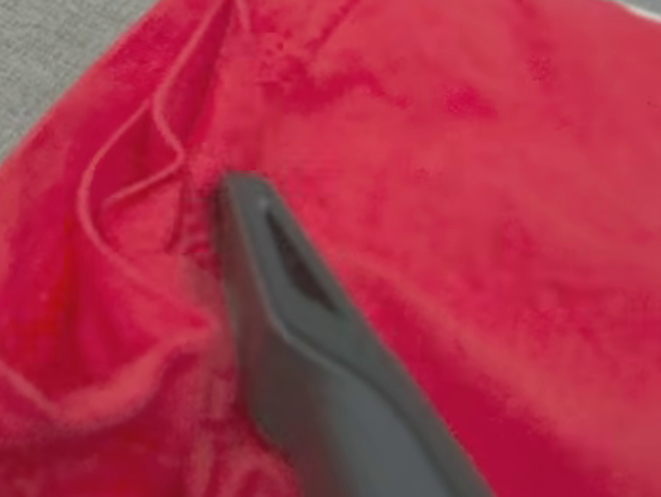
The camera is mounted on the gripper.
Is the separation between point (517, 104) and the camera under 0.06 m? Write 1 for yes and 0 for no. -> 0
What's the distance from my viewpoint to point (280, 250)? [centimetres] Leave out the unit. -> 9.5
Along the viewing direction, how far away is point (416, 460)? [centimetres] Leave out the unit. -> 7.5
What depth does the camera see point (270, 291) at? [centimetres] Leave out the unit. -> 8.8
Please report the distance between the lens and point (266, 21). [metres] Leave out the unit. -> 0.129
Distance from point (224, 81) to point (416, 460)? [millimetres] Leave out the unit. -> 60
